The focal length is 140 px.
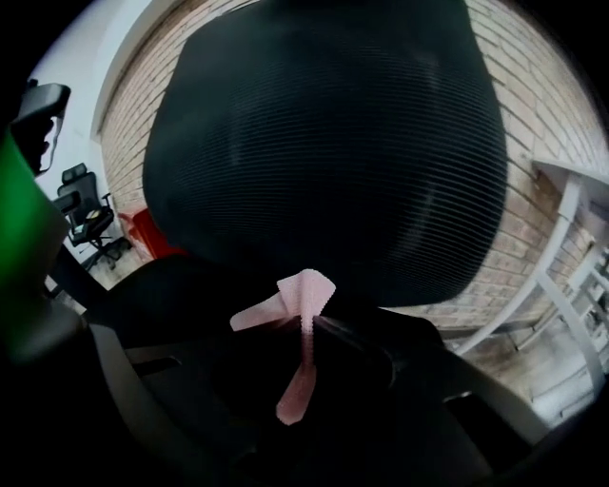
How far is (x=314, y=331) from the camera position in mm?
100

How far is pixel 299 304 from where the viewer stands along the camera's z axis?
116 millimetres

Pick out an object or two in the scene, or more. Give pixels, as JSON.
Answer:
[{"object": "pink cloth", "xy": [302, 294]}]
